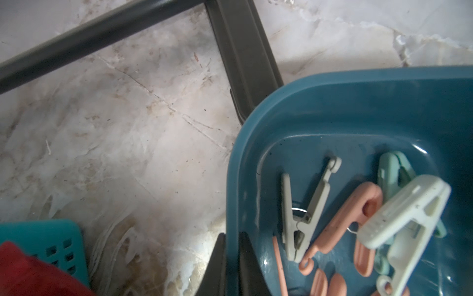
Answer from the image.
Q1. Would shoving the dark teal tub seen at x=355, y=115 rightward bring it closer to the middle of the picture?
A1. no

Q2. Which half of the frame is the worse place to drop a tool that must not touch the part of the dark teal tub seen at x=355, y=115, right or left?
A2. right

